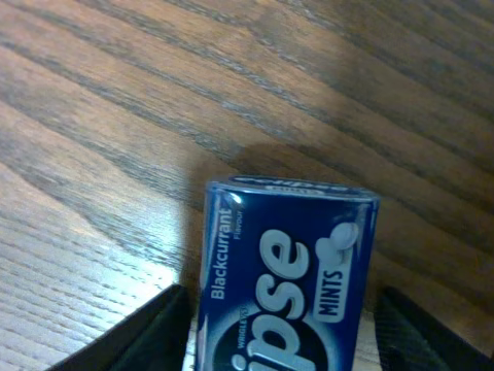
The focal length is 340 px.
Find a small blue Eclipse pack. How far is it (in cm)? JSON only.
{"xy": [290, 227], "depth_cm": 7.1}
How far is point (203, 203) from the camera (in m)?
0.09
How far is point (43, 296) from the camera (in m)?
0.10
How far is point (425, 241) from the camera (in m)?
0.10
